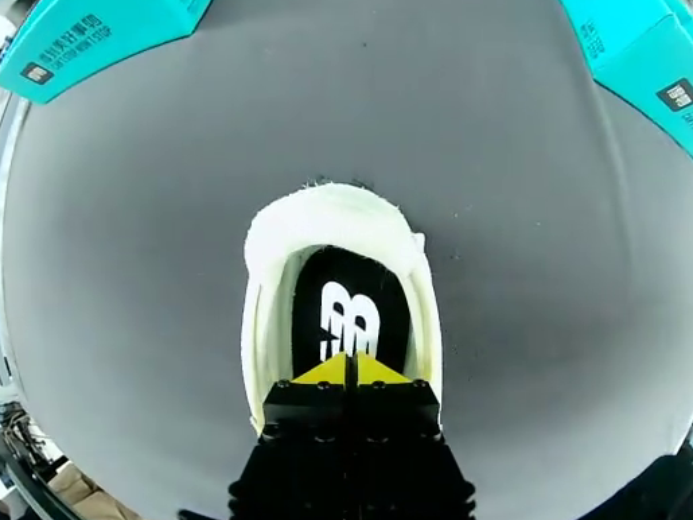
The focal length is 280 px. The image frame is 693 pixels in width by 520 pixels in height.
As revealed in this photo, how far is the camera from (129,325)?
19.0 cm

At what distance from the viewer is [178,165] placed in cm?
18.2

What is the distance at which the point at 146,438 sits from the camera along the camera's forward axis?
196mm

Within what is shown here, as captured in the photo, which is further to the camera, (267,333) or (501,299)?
(501,299)

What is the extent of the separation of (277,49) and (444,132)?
14.7 centimetres

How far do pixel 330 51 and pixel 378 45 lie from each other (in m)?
0.04

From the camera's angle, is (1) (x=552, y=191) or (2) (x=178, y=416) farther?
(2) (x=178, y=416)

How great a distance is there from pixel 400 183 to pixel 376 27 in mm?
138

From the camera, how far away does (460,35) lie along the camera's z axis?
0.545 feet

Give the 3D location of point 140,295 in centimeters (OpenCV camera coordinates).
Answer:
(-17.0, 3.1, 18.8)

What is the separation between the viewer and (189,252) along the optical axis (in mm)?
184

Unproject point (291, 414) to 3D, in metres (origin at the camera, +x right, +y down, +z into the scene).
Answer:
(-0.016, 0.045, 0.073)

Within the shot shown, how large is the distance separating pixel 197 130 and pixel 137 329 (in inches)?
6.78

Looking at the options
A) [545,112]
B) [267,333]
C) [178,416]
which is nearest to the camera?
[267,333]

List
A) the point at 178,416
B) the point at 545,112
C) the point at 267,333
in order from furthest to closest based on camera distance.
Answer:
the point at 178,416, the point at 545,112, the point at 267,333

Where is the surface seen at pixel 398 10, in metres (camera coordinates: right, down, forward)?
(0.043, -0.212, 0.168)

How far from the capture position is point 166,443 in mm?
194

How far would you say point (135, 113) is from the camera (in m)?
0.18

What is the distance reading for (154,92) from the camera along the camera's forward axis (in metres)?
0.18

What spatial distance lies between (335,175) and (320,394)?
0.446 feet

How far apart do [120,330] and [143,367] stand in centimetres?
3.9

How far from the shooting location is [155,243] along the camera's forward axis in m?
0.18
